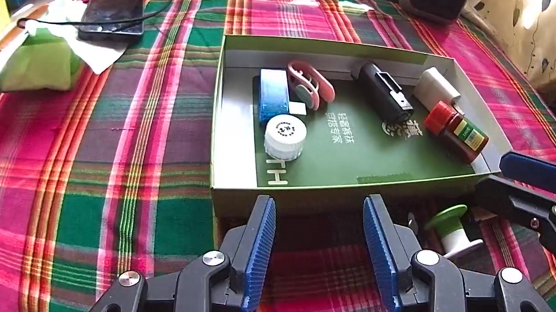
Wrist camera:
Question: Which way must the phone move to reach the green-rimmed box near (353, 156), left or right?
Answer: right

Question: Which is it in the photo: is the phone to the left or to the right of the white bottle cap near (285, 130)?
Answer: left

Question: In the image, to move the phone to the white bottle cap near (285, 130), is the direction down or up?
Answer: down

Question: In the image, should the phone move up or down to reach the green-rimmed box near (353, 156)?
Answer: down

